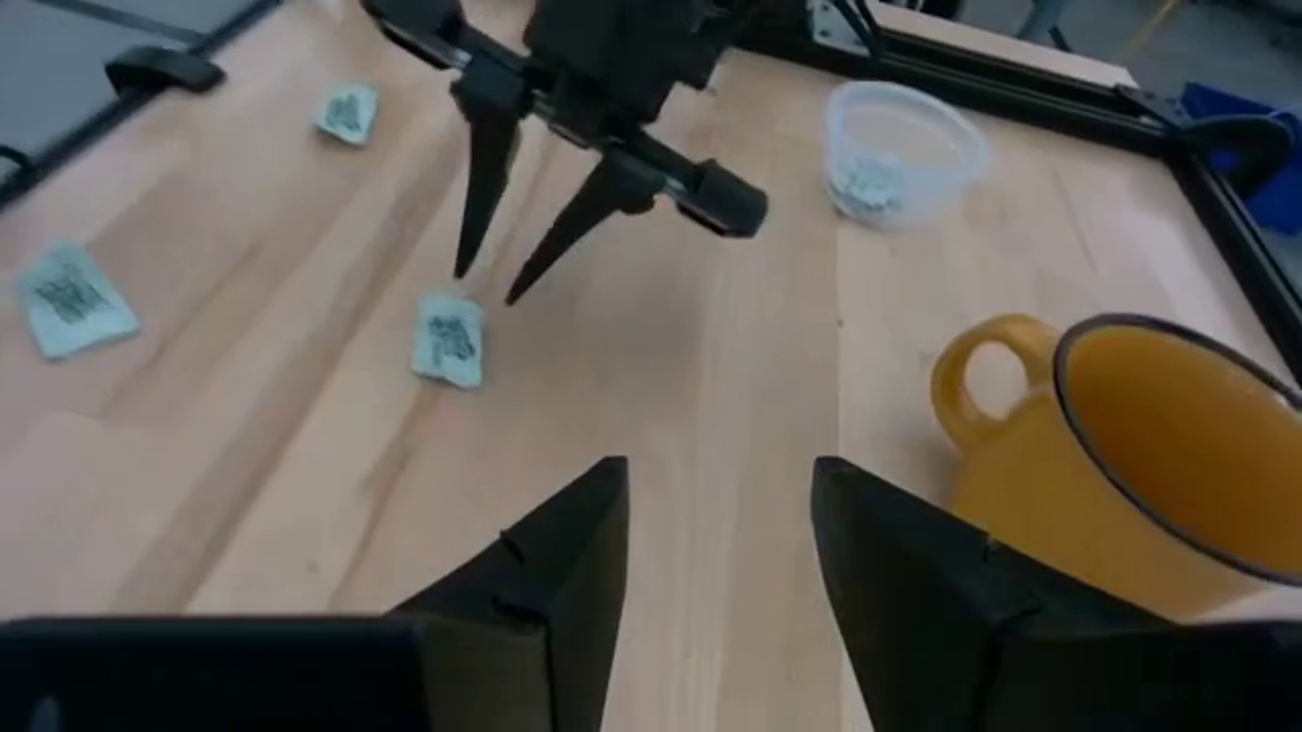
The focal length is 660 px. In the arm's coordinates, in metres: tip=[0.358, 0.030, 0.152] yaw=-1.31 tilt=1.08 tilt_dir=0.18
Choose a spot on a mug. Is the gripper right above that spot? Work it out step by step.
Mug: pixel (1182, 464)
Where the gripper would land: (614, 715)
Offset right in the picture ≈ 0.238 m
Offset up in the picture ≈ 0.098 m
Picture right, in the arm's axes = (cos(yaw), sin(yaw)) = (cos(-1.31), sin(-1.31)) = (0.258, -0.966)
Picture up, in the arm's axes = (-sin(yaw), cos(yaw)) = (0.966, 0.258)
Move = offset right × picture right + offset up × picture up = 0.238 × (0.258, -0.966) + 0.098 × (0.966, 0.258) = (0.156, -0.205) m
Goal = tip + move = (0.358, 0.030) + (0.156, -0.205) = (0.514, -0.175) m
Length of the move = √(0.156² + (-0.205)²) = 0.258 m
Lined up (within 0.02 m)? 0.258 ≥ 0.02, so no
